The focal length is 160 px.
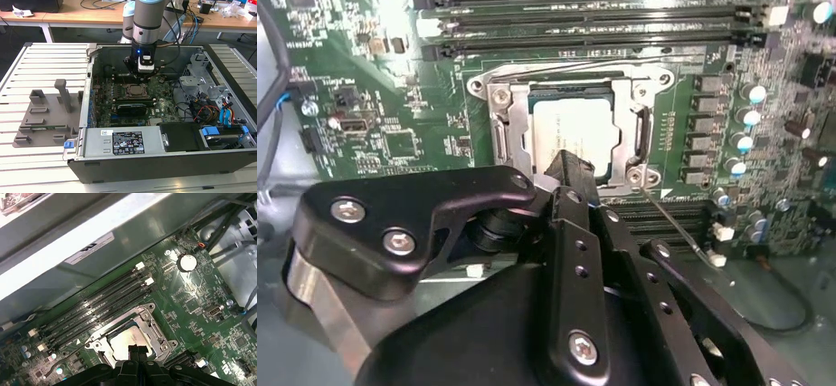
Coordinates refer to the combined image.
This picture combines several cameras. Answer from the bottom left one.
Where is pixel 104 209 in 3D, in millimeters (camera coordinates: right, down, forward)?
(-8, -26, 51)

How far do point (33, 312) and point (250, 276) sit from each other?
0.28m

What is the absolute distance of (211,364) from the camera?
20.6 cm

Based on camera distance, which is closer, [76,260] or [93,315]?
[76,260]

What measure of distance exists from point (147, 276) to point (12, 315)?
0.14 meters

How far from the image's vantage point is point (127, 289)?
0.656 feet

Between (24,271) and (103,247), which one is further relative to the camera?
(103,247)

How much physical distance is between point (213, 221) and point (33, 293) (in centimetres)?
23.3

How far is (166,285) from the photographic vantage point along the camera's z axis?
0.20 meters

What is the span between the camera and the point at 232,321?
0.672ft

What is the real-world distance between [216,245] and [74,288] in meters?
0.20

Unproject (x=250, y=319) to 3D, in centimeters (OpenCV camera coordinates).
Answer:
(16.8, 3.8, 21.5)

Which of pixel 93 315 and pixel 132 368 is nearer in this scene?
pixel 132 368

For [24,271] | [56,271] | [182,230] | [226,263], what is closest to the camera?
[24,271]

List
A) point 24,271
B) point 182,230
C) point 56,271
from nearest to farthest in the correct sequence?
1. point 24,271
2. point 56,271
3. point 182,230

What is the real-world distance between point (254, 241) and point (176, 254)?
0.340 ft

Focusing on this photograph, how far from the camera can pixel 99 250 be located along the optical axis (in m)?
0.10

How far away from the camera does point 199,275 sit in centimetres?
20.3

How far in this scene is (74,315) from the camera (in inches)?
7.97

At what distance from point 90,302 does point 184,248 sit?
13.7 centimetres

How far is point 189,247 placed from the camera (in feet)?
0.66

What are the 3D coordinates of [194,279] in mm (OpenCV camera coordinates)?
(85, -15, 203)

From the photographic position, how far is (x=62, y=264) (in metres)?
0.09
